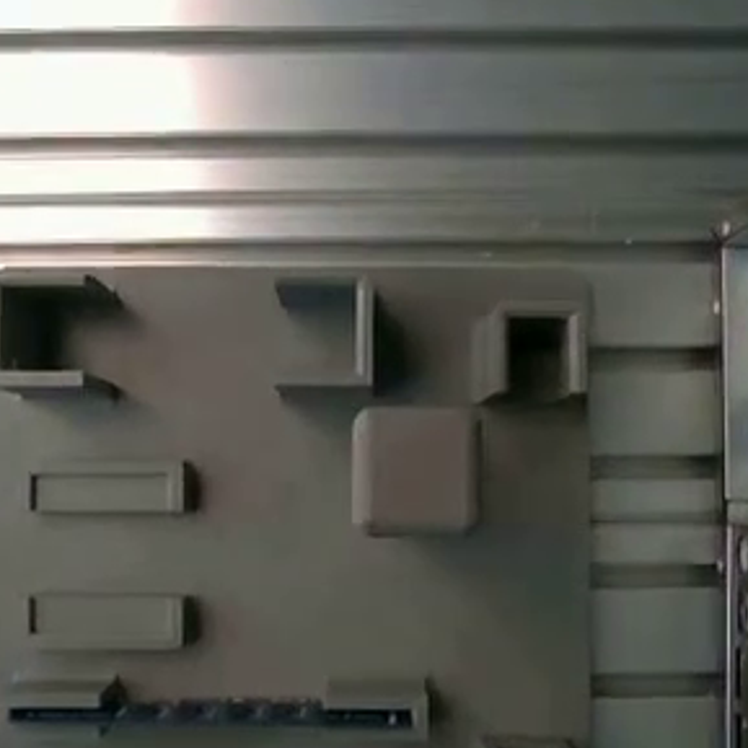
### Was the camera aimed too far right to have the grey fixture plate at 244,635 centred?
yes

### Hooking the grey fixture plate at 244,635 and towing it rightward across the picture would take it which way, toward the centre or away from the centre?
toward the centre

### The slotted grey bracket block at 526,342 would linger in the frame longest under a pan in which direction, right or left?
right

